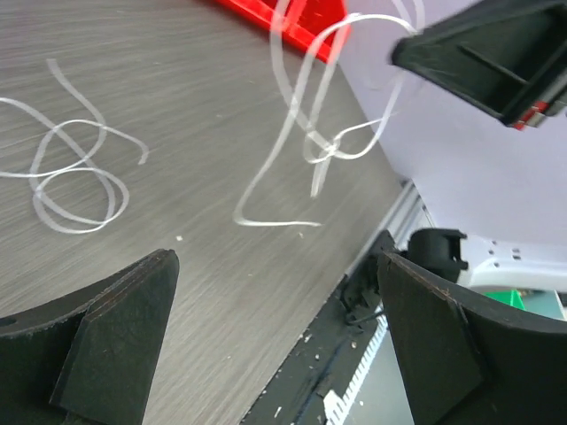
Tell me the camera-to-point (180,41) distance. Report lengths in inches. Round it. I'd estimate 17 inches.
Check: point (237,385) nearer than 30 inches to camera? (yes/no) Yes.
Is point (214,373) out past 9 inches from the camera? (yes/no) Yes.
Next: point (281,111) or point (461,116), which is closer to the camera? Point (281,111) is in front.
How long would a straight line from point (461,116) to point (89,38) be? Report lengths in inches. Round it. roughly 25 inches
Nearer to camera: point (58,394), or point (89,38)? Point (58,394) is nearer the lens.
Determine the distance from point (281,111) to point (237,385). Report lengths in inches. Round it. My estimate is 15 inches.
